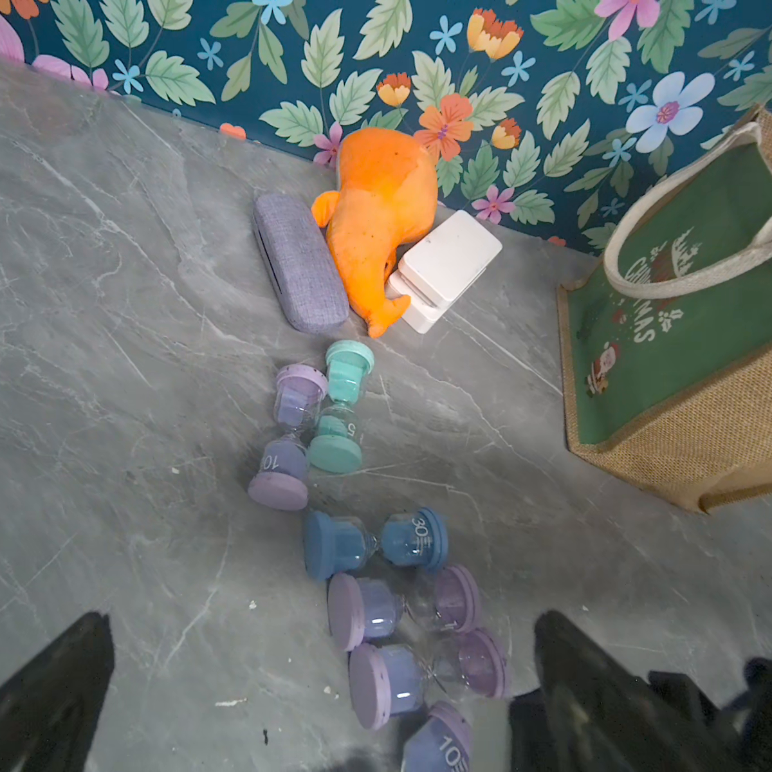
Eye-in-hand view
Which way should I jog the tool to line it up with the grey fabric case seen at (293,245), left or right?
left
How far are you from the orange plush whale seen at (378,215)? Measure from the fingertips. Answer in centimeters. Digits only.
39.6
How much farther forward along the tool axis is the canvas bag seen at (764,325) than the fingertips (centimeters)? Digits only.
23.6
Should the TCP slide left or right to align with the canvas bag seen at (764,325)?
right
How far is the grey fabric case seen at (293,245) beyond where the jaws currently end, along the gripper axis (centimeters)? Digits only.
35.8
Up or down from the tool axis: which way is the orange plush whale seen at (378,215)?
up
